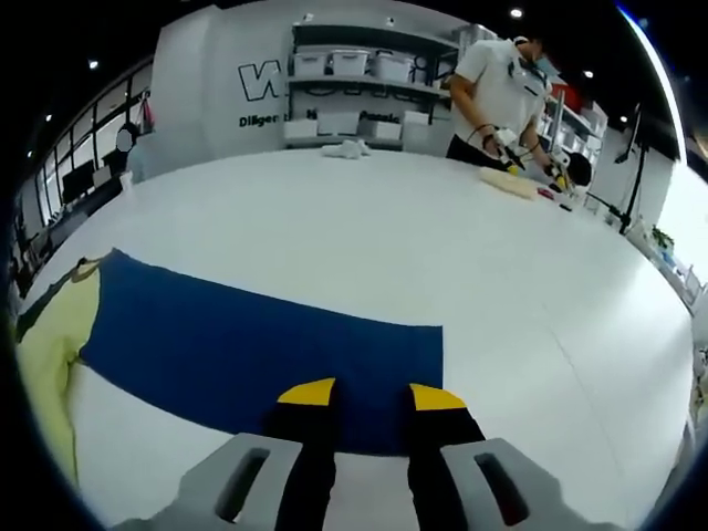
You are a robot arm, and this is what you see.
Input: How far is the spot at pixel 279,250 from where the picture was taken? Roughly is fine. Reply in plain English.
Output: Looking through the camera, the spot at pixel 279,250 is about 226 mm away.
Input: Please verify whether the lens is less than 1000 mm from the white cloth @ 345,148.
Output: Yep
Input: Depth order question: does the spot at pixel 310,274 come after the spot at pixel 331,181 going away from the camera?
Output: Nope
